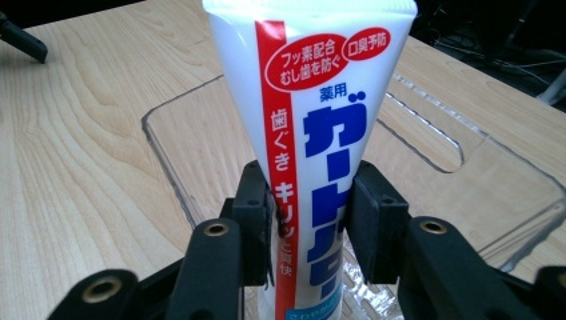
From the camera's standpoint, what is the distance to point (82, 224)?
0.640 feet

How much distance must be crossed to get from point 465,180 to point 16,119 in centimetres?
38.6

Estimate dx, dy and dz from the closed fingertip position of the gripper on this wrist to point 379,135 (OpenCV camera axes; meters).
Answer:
(0.074, -0.027, 0.135)

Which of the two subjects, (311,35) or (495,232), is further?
(495,232)

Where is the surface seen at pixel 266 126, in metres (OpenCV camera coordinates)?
(-0.004, -0.008, 0.070)

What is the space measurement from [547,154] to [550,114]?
56mm

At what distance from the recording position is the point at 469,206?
20.4 centimetres

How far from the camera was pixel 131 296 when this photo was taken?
53 millimetres

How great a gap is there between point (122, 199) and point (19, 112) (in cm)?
15.9

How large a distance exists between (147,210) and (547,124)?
33.9 centimetres

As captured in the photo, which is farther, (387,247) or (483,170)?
(483,170)

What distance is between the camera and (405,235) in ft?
0.239

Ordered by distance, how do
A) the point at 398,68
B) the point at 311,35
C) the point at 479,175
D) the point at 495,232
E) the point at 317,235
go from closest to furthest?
1. the point at 311,35
2. the point at 317,235
3. the point at 495,232
4. the point at 479,175
5. the point at 398,68

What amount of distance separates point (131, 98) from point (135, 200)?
0.122m

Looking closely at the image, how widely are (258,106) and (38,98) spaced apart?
0.319 metres

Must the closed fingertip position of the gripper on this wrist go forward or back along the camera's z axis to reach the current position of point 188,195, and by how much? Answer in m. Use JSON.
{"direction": "forward", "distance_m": 0.098}

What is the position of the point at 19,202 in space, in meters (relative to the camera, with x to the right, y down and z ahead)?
(-0.188, 0.030, 0.206)

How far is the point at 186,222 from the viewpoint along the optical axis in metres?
0.197

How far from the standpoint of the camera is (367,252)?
7.7 centimetres

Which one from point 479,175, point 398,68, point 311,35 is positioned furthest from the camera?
point 398,68

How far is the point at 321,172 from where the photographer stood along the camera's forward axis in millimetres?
78

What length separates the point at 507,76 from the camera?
49.38 inches

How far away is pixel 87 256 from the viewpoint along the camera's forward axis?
0.594 feet

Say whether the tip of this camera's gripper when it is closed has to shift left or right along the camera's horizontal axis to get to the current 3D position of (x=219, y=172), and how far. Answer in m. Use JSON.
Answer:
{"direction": "left", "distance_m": 0.057}

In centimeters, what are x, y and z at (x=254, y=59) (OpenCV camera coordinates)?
(-0.6, -2.2, 6.2)

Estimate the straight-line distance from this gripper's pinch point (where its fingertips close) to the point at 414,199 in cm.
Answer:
12.9
